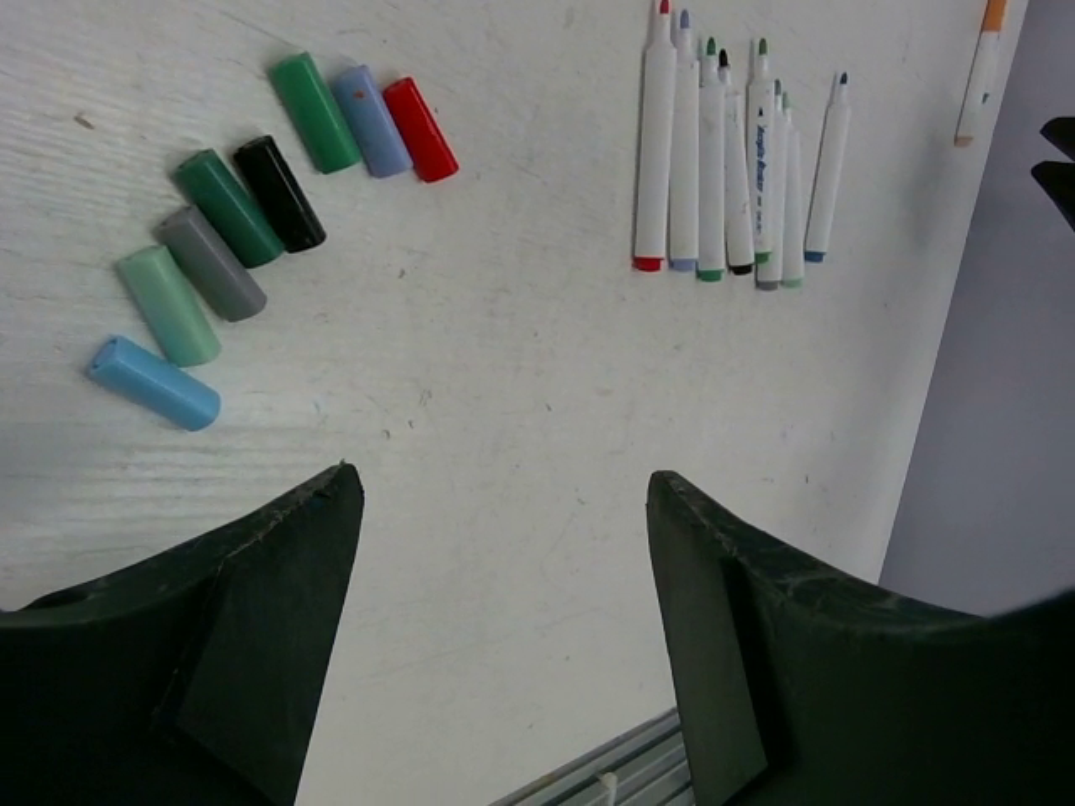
| estimated width of the light blue cap seen at column 150, row 382 (centimeters) | 1.3 |
| the dark green cap seen at column 230, row 207 span across (centimeters) | 1.3 |
| the black cap seen at column 279, row 193 width, estimated (centimeters) | 1.2 |
| the black cap seen at column 279, row 193 depth (from camera) (centimeters) | 17.8 |
| the grey cap seen at column 212, row 262 width (real) (centimeters) | 1.3 |
| the mint cap seen at column 167, row 304 aperture needed (centimeters) | 1.4 |
| the pale blue cap seen at column 373, row 120 range from camera (centimeters) | 19.1 |
